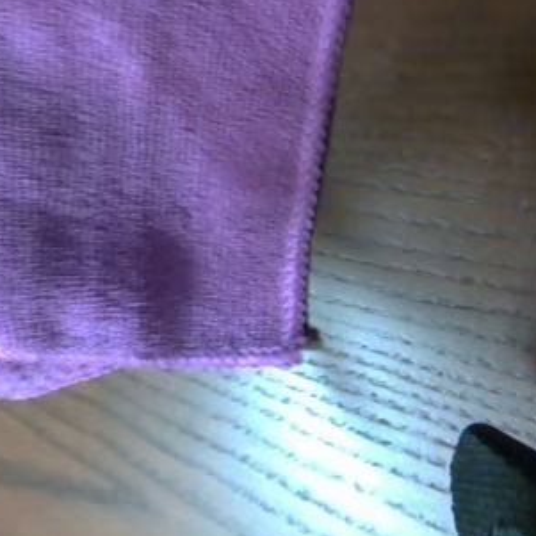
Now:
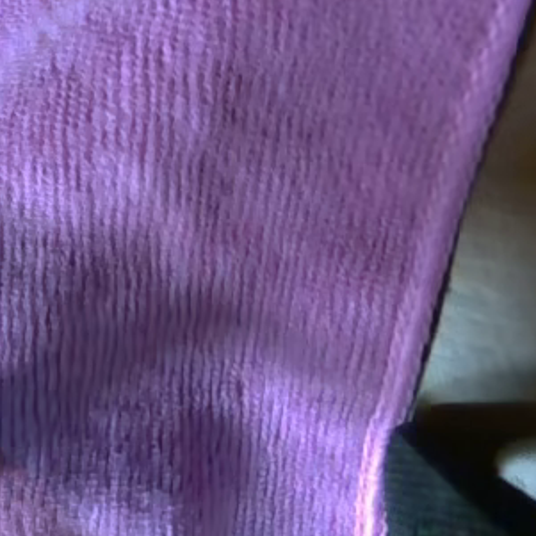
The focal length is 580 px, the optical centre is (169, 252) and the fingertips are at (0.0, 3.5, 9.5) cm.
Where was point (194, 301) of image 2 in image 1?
[151, 144]
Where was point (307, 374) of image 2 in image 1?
[238, 197]
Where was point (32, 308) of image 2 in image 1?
[28, 143]
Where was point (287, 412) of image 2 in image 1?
[225, 231]
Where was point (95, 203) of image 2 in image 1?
[75, 59]
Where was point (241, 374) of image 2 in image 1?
[189, 206]
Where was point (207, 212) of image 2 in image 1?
[159, 67]
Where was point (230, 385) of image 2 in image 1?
[181, 215]
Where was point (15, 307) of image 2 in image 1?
[14, 141]
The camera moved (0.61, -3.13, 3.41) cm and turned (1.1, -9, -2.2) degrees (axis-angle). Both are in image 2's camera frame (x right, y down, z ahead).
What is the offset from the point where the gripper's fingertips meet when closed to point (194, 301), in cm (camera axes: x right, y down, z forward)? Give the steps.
Match in image 1: (151, 144)
Lens distortion: small
With the camera's turn undone = (151, 144) rotated by (-1.1, 9, 2.2) degrees = (246, 156)
Disparity in y = 156 - 301 = -145 px
Pixels from centre = 156 - 252 = -96 px
Depth = (focal length * move down - pixels from centre * move ahead) / disparity = (580 * (-3.13) - (-96) * 3.41) / (-145) = (-1815.4 - (-327.36)) / (-145) = -1488.04 / (-145) = 10.3 cm
Right of the camera = (x - centre x) * depth / focal length = (194 - 169) * 10.3 / 580 = 0.4 cm
Down from the camera = (y - centre y) * depth / focal length = (301 - 252) * 10.3 / 580 = 0.9 cm
Offset = (right, down, depth) - fingertips = (0.4, 0.9, 10.3) - (0.0, 3.5, 9.5) = (0.4, -2.6, 0.8) cm
Is that point where the fingertips would close? no
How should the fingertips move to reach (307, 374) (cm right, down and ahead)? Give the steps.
Match in image 1: (238, 197)
Lens distortion: small
With the camera's turn undone = (238, 197) rotated by (-1.1, 9, 2.2) degrees = (335, 211)
Disparity in y = 211 - 374 = -163 px
Pixels from centre = 211 - 252 = -41 px
Depth = (focal length * move down - pixels from centre * move ahead) / disparity = (580 * (-3.13) - (-41) * 3.41) / (-163) = (-1815.4 - (-139.81)) / (-163) = -1675.59 / (-163) = 10.3 cm
Right of the camera = (x - centre x) * depth / focal length = (307 - 169) * 10.3 / 580 = 2.5 cm
Down from the camera = (y - centre y) * depth / focal length = (374 - 252) * 10.3 / 580 = 2.2 cm
Offset = (right, down, depth) - fingertips = (2.5, 2.2, 10.3) - (0.0, 3.5, 9.5) = (2.5, -1.3, 0.8) cm
Is that point where the fingertips would close? maybe
